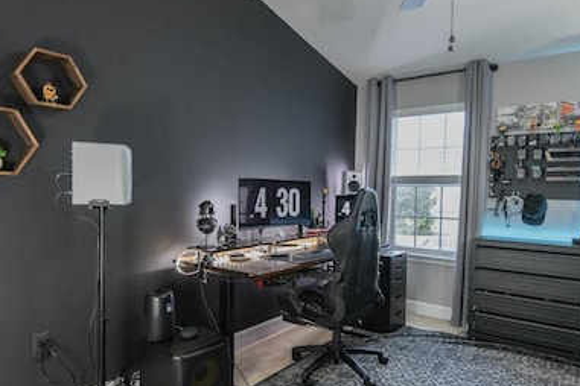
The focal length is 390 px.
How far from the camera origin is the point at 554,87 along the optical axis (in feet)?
10.1

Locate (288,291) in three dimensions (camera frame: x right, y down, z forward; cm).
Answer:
(0, 60, 240)

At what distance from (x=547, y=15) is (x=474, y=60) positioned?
0.70 meters

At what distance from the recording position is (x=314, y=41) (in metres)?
3.55

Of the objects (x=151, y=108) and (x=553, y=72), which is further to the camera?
(x=553, y=72)

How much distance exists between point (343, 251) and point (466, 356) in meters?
1.36

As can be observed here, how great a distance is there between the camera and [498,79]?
11.0ft

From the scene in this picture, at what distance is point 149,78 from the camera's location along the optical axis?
2445mm

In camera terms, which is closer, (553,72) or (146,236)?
(146,236)

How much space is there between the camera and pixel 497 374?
8.02ft

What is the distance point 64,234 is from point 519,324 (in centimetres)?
308

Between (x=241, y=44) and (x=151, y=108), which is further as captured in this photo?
(x=241, y=44)

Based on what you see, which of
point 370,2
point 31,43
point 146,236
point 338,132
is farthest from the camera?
point 338,132

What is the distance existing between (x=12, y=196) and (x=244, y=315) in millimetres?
1728

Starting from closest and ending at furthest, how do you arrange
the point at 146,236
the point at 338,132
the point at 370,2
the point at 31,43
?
the point at 31,43 → the point at 146,236 → the point at 370,2 → the point at 338,132

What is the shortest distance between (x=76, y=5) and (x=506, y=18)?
275 cm

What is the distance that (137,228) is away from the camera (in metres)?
2.37

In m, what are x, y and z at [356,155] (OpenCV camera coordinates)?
(0.75, -0.40, 4.23)

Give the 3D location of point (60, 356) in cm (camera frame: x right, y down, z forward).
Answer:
(-116, 84, 206)

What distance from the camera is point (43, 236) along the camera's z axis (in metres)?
2.02

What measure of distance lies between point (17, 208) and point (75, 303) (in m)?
0.55

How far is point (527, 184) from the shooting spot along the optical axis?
10.4ft

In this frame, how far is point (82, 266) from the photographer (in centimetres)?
214
